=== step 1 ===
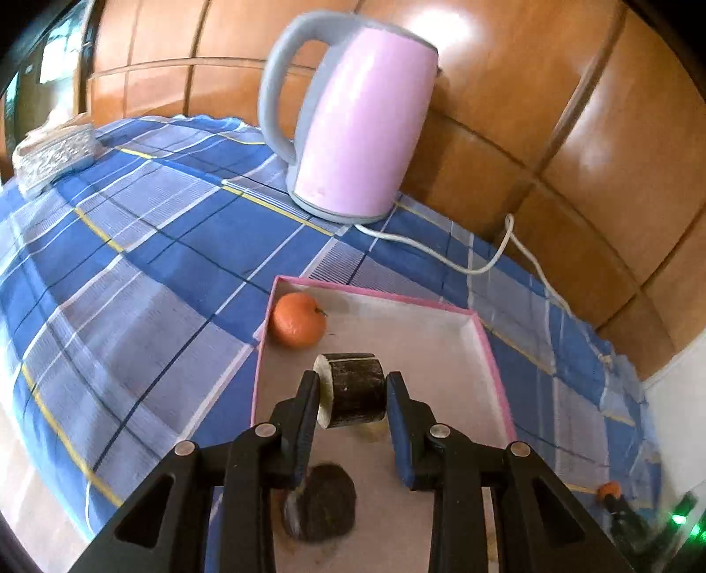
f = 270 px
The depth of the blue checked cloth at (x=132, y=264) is 19.4 cm.
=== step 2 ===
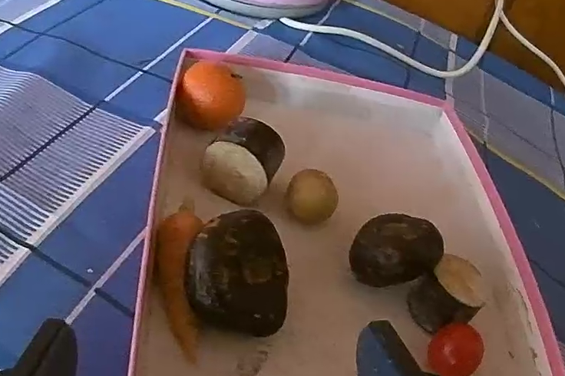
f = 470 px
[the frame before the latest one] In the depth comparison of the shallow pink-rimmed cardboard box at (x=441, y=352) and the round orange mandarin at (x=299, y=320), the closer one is the round orange mandarin.
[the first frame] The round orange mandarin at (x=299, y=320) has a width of 3.8 cm.
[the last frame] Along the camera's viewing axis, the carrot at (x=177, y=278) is 18.9 cm out.
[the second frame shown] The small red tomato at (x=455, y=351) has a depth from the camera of 17.7 cm.
